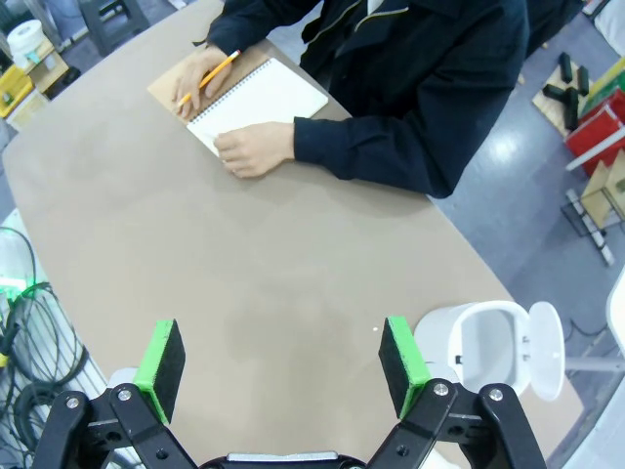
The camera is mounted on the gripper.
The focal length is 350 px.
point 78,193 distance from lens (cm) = 53.4
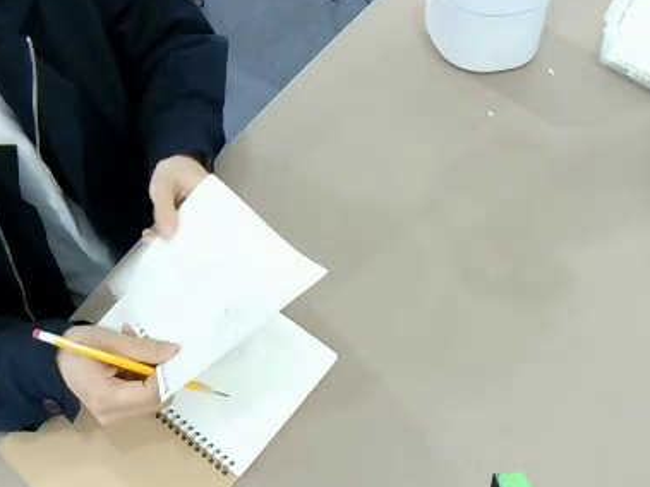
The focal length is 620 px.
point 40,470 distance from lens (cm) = 51.8
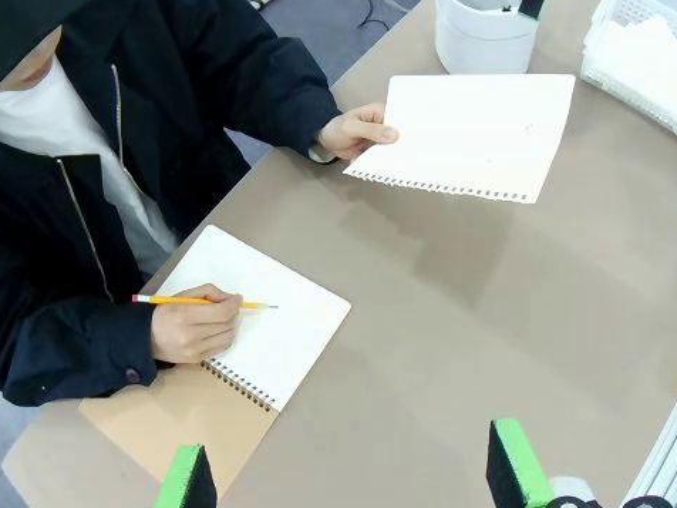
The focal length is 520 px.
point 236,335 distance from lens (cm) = 56.3
